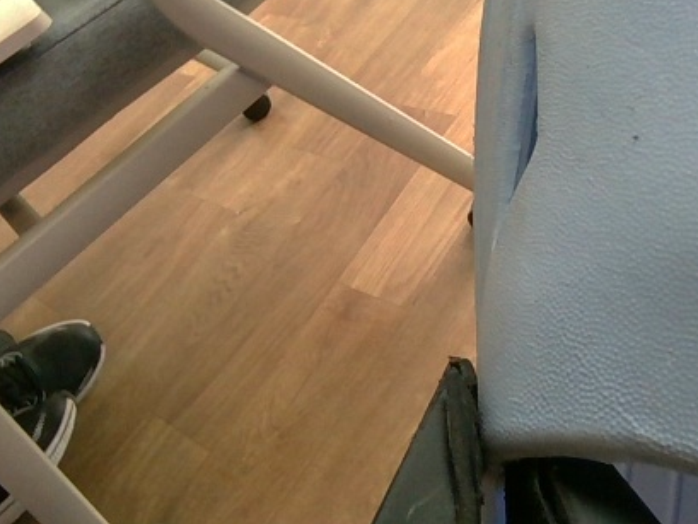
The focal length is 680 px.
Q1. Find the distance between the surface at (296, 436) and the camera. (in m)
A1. 0.770 meters

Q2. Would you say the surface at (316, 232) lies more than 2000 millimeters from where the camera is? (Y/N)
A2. N

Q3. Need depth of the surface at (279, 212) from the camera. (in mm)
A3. 1043 millimeters

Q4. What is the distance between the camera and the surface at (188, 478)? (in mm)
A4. 791 millimeters

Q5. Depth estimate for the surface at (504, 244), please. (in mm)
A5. 83 millimeters

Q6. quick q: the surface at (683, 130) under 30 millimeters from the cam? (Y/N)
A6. N

